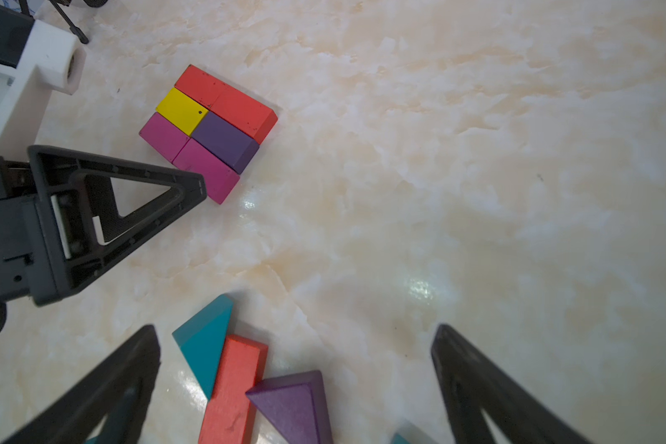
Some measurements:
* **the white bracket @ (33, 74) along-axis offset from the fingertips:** 4in.
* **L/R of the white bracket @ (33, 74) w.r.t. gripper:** Left.
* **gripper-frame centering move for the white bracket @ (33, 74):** Left by 6in, up by 3in.
